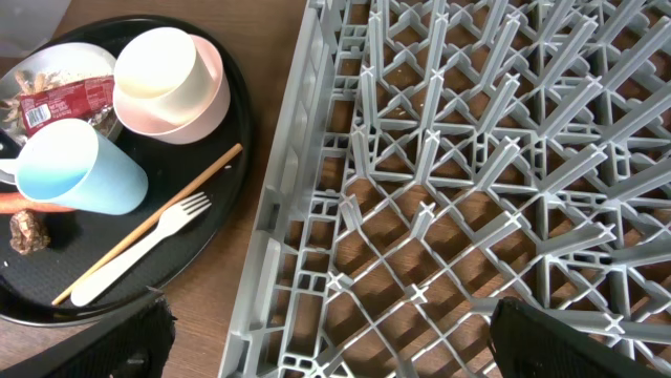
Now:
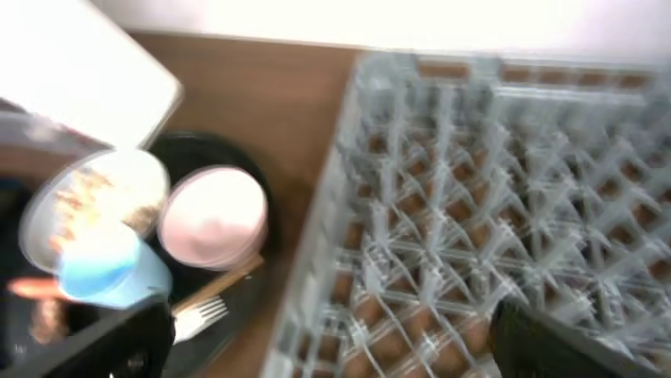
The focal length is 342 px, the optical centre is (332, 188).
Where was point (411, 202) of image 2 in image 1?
[403, 74]
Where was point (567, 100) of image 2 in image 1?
out of view
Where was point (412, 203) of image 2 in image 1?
[404, 76]
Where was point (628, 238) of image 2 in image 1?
[645, 94]
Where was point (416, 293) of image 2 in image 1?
[412, 172]
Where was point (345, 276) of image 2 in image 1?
[333, 161]
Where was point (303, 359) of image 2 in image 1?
[295, 246]
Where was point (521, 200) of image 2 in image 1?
[527, 58]
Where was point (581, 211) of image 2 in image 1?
[593, 65]
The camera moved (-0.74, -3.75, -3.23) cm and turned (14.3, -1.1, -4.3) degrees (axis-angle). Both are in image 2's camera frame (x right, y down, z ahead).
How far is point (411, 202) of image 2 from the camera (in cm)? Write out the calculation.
In image 1: (403, 74)
Lens distortion: small
Corrected for the turn = (403, 74) rotated by (-14.3, 1.1, 4.3) degrees = (411, 168)
Parallax in y = 168 - 202 = -34 px
Pixels from centre = 168 - 188 = -20 px
Depth = (focal length · move down - pixels from centre · move ahead) / parallax = (342 · (-3.75) - (-20) · (-3.23)) / (-34) = (-1282.5 - 64.6) / (-34) = -1347.1 / (-34) = 39.6 cm
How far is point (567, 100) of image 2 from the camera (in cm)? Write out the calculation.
In image 1: out of view, so can't triangulate
Depth by eye ≈ 40.4 cm
